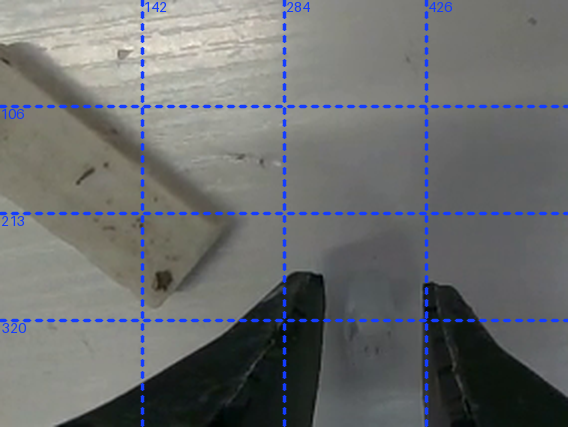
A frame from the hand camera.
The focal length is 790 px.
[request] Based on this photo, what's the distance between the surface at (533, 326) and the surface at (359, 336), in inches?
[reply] 1.4 in
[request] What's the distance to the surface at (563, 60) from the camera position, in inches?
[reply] 5.8 in
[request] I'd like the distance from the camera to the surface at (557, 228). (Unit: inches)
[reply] 6.0 in
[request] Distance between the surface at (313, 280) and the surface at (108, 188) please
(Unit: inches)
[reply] 1.6 in
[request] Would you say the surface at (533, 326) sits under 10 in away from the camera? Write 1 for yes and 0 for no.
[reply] 1
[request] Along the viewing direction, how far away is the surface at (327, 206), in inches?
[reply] 6.2 in
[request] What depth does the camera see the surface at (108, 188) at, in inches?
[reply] 5.9 in
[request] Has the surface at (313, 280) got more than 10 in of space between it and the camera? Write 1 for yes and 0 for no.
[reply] 0
